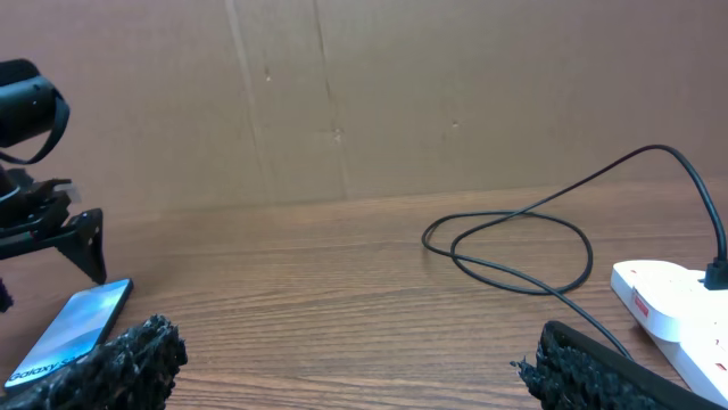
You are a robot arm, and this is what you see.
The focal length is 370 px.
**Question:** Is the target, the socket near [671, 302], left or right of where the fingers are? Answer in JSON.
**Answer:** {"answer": "right"}

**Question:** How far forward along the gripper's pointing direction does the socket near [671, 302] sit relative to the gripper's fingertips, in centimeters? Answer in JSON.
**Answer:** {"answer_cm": 14.3}

